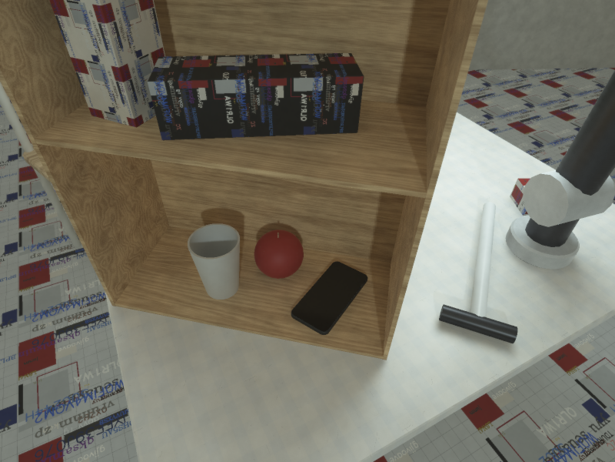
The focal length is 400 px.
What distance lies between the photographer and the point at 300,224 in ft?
2.357

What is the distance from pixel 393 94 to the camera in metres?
0.531

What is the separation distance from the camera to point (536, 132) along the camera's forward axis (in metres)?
2.513

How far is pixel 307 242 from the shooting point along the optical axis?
74.5cm

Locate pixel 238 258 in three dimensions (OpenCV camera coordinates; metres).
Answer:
(-0.107, 0.043, 0.631)

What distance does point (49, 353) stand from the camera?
1331 millimetres

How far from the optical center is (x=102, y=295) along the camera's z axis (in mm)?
1513

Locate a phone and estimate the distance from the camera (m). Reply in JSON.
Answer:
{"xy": [329, 297], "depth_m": 0.661}

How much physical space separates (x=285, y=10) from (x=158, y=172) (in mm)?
360

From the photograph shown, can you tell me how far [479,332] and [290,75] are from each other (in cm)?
46.9

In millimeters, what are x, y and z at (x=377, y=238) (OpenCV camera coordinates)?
(122, 13, 702)

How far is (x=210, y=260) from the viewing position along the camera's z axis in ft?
1.923

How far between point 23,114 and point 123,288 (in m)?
0.323

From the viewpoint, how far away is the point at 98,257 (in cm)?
59.6

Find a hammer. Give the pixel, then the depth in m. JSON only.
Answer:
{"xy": [481, 289], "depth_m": 0.665}

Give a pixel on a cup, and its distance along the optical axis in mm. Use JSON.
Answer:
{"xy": [219, 268], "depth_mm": 603}

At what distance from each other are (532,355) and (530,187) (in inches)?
11.16

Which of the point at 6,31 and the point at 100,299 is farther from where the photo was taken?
the point at 100,299

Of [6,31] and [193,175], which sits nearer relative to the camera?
[6,31]

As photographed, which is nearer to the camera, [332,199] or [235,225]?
[332,199]

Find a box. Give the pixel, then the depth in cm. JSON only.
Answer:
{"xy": [256, 95], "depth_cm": 43.3}
